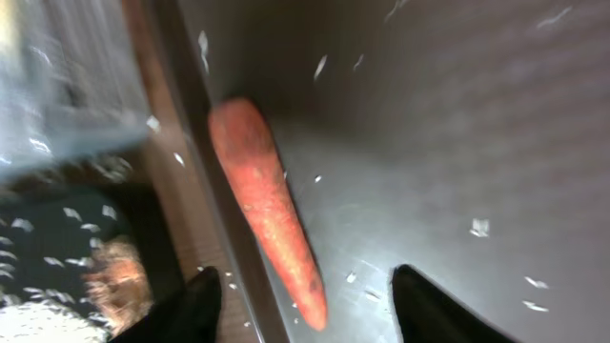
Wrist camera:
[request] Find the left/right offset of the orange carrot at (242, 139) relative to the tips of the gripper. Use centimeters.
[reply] left 2.9
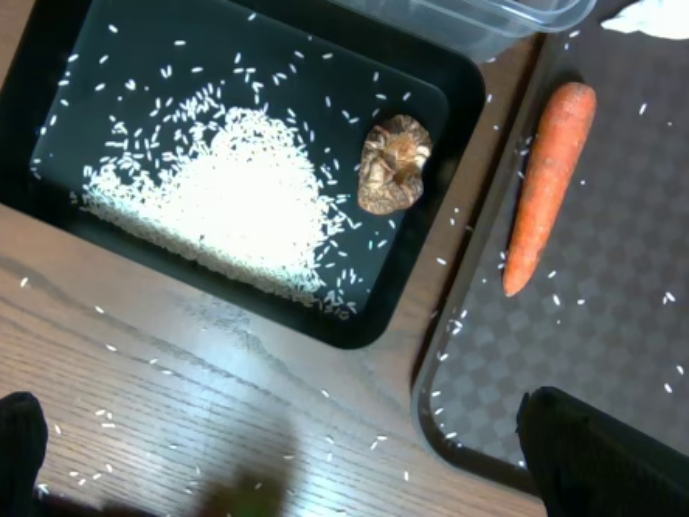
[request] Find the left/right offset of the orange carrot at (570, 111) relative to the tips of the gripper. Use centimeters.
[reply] right 17.3
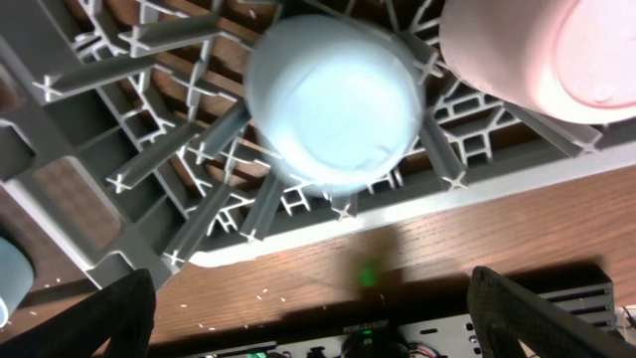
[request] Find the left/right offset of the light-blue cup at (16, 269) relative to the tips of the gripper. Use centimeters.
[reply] left 30.9
